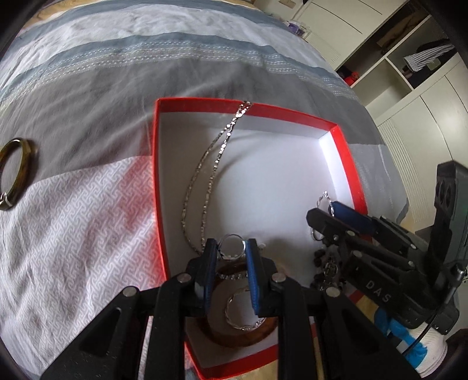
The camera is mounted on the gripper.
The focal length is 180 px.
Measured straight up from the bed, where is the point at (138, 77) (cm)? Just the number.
0.0
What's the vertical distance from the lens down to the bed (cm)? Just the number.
13.1
